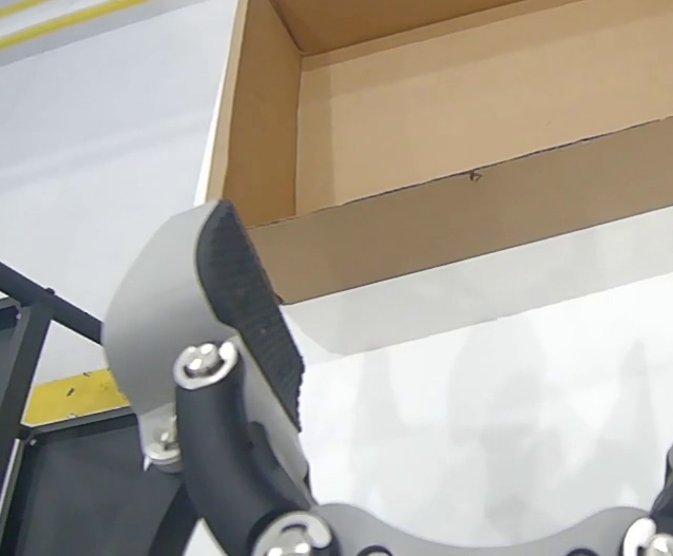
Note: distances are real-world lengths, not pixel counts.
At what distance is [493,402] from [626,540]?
0.501 feet

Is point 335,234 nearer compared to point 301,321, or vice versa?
point 335,234

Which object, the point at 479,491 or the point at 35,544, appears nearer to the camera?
the point at 479,491

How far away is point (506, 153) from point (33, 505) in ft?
2.842

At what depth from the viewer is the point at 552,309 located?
215mm

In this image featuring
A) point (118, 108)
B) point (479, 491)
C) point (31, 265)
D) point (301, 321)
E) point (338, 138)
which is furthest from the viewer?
point (118, 108)

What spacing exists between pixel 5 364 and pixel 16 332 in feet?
0.104

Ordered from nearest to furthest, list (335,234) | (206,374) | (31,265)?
(206,374) < (335,234) < (31,265)

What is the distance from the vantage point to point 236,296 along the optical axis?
0.100 metres

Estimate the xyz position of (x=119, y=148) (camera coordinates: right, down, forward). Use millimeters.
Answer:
(-492, -299, 1245)

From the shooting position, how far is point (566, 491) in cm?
18.0

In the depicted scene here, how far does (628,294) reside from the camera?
0.205 m

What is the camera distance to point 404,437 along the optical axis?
0.213m

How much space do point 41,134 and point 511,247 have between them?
4.738 feet

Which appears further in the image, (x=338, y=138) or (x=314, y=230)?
(x=338, y=138)

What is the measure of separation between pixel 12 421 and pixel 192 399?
0.562 m

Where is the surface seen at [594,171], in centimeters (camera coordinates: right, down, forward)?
(10.7, -4.4, 19.3)

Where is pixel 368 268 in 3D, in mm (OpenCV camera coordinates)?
(15, -4, 242)

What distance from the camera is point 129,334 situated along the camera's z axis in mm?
94

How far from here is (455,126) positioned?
29.3 centimetres

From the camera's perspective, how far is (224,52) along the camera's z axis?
4.427ft

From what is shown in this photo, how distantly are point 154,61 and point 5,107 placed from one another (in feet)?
1.432

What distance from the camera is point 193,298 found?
0.091m
